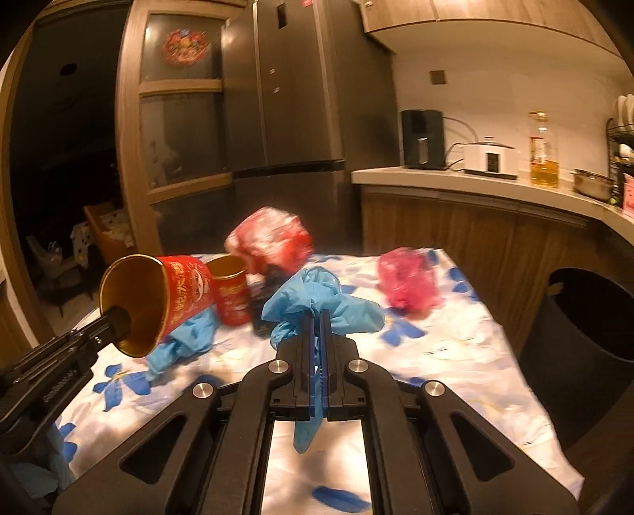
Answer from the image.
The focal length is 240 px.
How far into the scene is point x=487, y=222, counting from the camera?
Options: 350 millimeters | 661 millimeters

661 millimeters

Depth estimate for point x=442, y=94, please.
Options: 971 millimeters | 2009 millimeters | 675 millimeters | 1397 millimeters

971 millimeters

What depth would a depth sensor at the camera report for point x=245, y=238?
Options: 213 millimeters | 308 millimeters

308 millimeters

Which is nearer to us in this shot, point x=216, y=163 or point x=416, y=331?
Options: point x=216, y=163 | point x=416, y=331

point x=416, y=331

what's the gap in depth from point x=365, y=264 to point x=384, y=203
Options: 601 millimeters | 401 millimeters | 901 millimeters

401 millimeters

